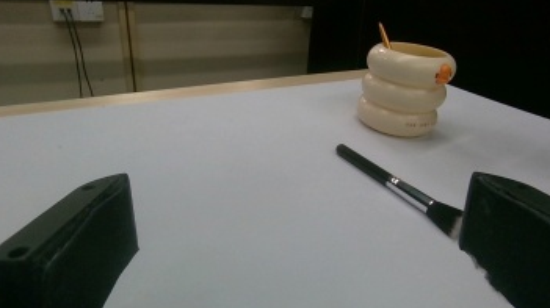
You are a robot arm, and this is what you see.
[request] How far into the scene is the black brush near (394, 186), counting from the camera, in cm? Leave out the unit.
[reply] 31.1
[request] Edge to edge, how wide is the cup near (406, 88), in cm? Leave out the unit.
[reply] 9.3
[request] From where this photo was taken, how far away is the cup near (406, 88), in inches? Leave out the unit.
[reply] 15.3
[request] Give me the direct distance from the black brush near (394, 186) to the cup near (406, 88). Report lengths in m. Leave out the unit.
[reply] 0.140
